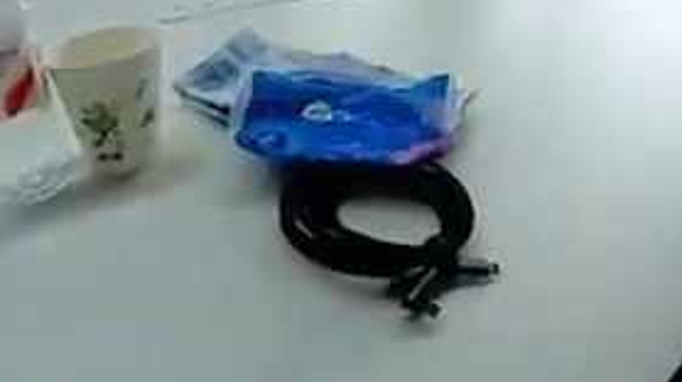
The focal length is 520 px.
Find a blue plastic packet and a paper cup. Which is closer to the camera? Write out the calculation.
Blue plastic packet: pixel (295, 113), depth ≈ 32.5 cm
Paper cup: pixel (104, 69), depth ≈ 27.1 cm
Comparison: 27.1 < 32.5
Closer to the camera: paper cup
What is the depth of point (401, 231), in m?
0.280
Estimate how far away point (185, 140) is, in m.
0.358
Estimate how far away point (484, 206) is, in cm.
29.9
